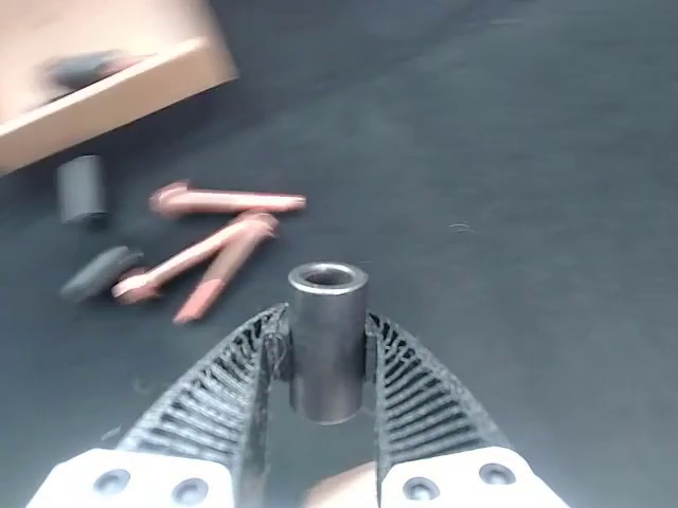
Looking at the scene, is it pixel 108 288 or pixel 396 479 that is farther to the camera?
pixel 108 288

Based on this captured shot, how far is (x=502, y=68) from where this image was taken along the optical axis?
0.27 metres

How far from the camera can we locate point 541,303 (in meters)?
0.26

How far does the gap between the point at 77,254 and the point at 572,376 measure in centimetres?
28.9

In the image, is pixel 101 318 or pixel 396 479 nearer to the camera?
pixel 396 479

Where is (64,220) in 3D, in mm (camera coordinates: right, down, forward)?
(-166, -16, 297)

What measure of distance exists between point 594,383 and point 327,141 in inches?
7.63

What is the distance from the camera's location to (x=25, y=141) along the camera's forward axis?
0.27 meters

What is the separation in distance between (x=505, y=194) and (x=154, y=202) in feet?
0.67

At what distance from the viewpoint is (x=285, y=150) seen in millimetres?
284

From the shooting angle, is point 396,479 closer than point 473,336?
Yes

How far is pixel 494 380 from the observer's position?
254 mm

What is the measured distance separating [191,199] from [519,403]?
0.694 ft

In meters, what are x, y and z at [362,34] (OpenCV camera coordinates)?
(0.017, -0.126, 0.286)

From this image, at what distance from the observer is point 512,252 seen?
0.26 meters

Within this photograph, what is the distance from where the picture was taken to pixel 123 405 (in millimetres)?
280

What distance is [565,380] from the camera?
250mm

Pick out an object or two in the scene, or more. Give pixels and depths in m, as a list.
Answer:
- worktop (551,211): 0.260 m
